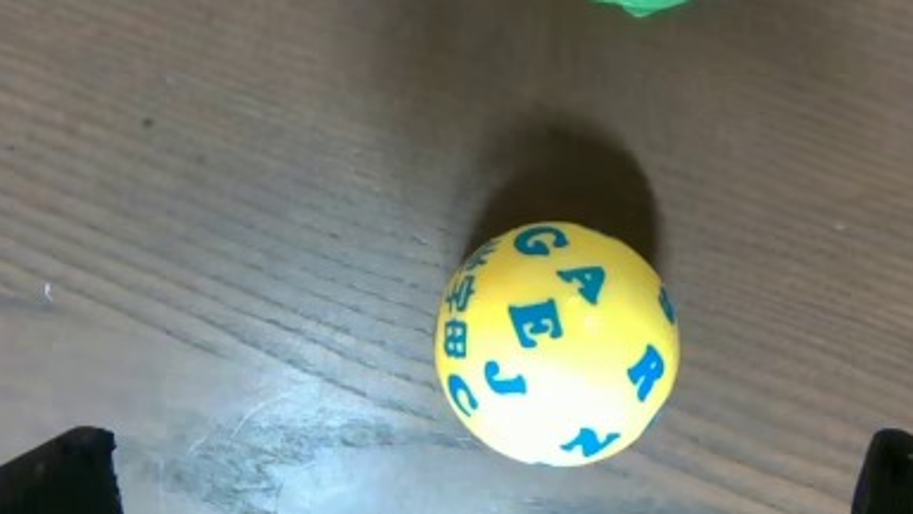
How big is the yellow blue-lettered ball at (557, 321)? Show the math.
Actual size ≈ 6.1 cm
Opposite edges: (557, 222), (557, 465)
Size in the image = 465 − 222 = 243 px
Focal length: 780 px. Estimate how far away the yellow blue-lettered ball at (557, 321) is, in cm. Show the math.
Distance from the camera = focal length × actual size ÷ size in the image = 780 × 6.1 ÷ 243 = 19.6 cm
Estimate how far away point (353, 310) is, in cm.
24.6
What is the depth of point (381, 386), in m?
0.247
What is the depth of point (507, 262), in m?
0.196
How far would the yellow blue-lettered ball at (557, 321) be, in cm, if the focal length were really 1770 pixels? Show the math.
Distance from the camera = focal length × actual size ÷ size in the image = 1770 × 6.1 ÷ 243 = 44.4 cm
